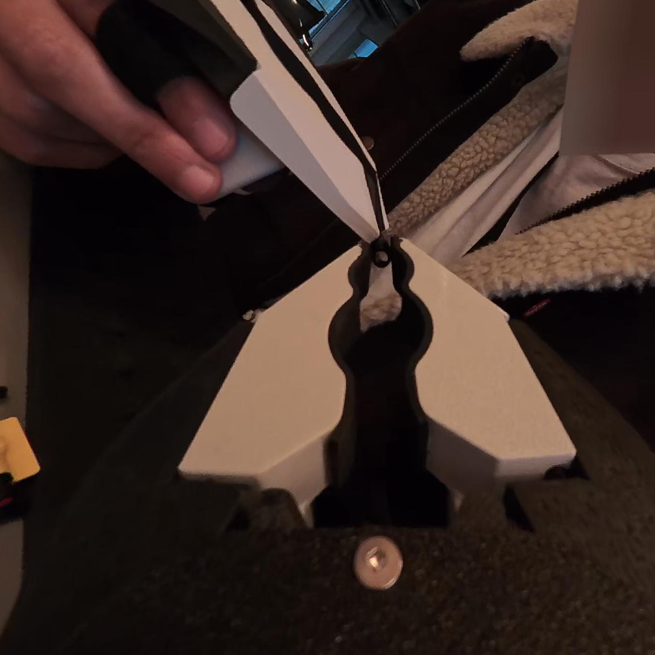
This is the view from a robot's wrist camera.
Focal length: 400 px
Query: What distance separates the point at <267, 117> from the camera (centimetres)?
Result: 11.7
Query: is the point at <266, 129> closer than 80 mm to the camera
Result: Nope
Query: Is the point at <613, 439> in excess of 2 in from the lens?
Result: Yep
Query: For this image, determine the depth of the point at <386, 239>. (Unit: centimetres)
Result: 14.0
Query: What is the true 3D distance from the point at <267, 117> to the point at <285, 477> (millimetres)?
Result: 99
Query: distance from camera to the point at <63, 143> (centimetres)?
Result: 16.0
